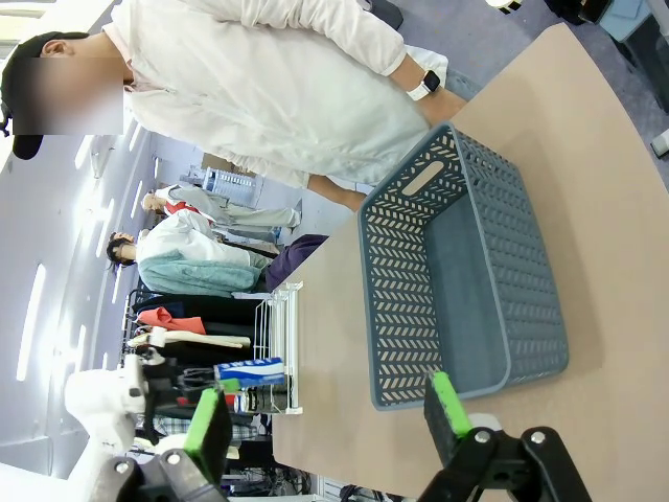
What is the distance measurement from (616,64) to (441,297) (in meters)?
1.207

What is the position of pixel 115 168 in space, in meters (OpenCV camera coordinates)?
(-2.937, -1.198, 4.381)

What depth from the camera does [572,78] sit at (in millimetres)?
374

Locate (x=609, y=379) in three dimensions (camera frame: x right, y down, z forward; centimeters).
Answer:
(27.3, 12.0, 29.2)

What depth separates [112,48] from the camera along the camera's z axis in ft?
1.799

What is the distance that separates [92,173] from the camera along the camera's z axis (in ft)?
12.437

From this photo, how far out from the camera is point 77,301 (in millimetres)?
3613

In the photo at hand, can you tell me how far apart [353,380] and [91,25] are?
4343 mm

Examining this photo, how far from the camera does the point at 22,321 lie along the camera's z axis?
258.2 cm

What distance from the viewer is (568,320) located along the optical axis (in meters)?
0.356

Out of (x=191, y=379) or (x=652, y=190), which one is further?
(x=191, y=379)

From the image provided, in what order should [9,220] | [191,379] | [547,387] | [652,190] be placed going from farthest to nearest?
1. [9,220]
2. [191,379]
3. [547,387]
4. [652,190]

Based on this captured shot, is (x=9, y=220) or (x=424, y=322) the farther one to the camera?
(x=9, y=220)

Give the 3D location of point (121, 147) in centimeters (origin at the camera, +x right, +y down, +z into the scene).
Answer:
(-293.6, -152.0, 448.9)

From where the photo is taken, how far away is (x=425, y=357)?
0.512m

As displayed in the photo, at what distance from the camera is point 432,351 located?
0.521 meters

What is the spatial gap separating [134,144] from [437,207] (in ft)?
18.226

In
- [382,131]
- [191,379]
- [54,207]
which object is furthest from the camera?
[54,207]

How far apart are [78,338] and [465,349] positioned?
4.511 metres

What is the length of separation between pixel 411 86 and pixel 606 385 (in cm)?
57.3

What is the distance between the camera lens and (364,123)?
69.2cm

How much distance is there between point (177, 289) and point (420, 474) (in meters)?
2.056

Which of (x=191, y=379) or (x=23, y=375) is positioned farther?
(x=23, y=375)
